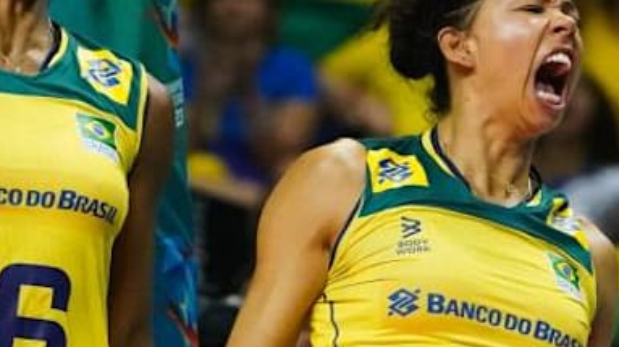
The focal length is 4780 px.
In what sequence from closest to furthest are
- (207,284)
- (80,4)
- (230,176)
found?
(80,4) < (207,284) < (230,176)

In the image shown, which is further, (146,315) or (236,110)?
(236,110)

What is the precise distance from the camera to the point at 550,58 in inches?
332

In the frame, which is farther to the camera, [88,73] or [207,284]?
[207,284]

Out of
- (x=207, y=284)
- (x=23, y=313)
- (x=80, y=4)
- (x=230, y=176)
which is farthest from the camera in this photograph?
(x=230, y=176)

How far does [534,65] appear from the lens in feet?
27.6

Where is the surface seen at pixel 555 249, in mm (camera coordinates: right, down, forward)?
(427, 132, 8317)

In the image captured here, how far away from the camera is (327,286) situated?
26.8 feet

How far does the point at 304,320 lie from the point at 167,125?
1.65 feet

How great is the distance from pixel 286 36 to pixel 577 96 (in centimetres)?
213

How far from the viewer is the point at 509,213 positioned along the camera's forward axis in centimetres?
825

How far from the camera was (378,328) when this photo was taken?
794cm

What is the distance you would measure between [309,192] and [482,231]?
307 mm

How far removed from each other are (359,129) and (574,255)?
10381 mm

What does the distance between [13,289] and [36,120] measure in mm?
367

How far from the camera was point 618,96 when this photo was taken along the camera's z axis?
63.2 feet

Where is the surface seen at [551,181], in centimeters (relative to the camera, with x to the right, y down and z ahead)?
(92, 3, 1809)

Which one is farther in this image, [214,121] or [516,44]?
[214,121]

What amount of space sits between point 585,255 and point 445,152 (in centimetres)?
31

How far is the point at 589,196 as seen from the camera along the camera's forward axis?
1796 centimetres

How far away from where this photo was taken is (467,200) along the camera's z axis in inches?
323

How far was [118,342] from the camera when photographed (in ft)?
27.3

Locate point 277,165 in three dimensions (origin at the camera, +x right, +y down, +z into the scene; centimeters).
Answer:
(-12, -3, 1848)
